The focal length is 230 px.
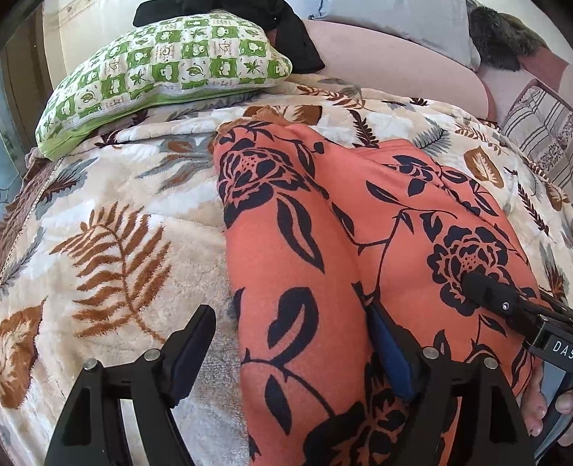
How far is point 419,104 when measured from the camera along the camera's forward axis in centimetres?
47.1

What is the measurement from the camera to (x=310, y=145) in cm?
17.7

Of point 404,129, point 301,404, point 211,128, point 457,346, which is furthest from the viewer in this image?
point 404,129

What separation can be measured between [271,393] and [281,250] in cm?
6.2

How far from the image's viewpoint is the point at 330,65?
0.43m

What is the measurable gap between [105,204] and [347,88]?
1.696 ft

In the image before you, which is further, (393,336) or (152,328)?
(152,328)

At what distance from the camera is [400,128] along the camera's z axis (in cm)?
35.2

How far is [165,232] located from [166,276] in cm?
4.3

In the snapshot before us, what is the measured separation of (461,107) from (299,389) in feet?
2.62

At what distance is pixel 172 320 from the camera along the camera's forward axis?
128 mm

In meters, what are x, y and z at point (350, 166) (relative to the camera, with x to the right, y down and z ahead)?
(0.049, -0.051, 0.169)

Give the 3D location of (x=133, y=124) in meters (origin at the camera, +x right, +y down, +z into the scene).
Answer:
(-0.277, -0.201, 0.321)

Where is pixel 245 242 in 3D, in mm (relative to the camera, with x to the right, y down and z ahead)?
(-20, 4, 114)

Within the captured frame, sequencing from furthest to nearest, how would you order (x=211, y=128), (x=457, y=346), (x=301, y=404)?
1. (x=211, y=128)
2. (x=457, y=346)
3. (x=301, y=404)

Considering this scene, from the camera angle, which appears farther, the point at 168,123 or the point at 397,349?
the point at 168,123

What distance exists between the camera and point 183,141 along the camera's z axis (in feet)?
0.92

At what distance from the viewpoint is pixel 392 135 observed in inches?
13.13

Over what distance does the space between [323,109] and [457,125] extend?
0.39m

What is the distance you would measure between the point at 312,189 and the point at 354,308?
0.233 ft

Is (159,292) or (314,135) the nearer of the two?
(159,292)

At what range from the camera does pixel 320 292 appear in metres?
0.09

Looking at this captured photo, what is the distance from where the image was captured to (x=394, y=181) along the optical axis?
0.16 meters
